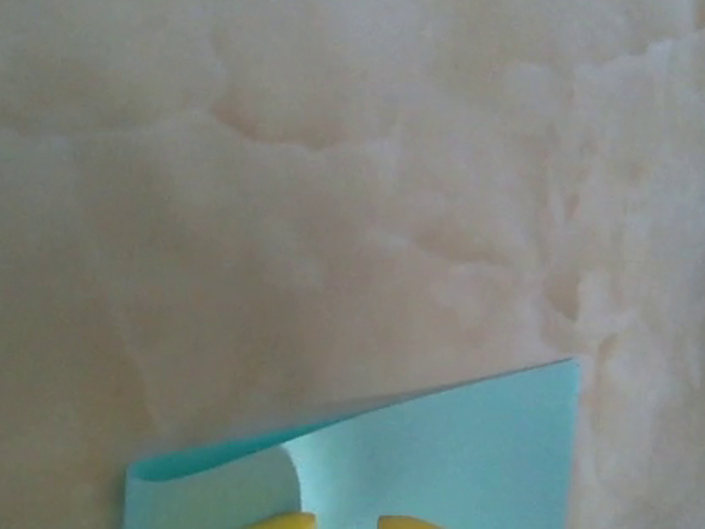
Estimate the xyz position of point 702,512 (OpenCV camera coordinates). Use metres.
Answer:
(0.103, 0.073, 0.192)

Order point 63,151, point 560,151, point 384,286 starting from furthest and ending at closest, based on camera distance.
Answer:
point 560,151 > point 384,286 > point 63,151

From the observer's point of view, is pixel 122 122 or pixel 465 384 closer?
pixel 122 122

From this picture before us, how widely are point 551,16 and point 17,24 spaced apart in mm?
88

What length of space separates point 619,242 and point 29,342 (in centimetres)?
11.8

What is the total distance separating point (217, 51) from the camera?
0.255 ft

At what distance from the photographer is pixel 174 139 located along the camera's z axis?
7.5 cm

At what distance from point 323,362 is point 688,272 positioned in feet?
0.376

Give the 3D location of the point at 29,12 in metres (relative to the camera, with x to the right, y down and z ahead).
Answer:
(-0.031, -0.024, 0.064)

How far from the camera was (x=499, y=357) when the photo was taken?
0.119m

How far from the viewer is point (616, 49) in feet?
0.437

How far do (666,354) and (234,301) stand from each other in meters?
0.124

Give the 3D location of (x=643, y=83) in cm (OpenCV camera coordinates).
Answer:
(6.1, -3.8, 14.2)

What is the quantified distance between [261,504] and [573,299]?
3.01 inches

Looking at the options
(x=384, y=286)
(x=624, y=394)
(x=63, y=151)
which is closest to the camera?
(x=63, y=151)

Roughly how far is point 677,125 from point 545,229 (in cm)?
5.4

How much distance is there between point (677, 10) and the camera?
147 mm

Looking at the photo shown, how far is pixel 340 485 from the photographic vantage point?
0.096 meters

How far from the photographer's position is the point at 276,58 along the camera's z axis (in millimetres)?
83

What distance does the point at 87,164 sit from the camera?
0.227 ft

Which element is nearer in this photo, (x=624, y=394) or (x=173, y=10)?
(x=173, y=10)

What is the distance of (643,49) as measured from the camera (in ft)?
0.459

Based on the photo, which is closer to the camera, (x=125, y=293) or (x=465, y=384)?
(x=125, y=293)
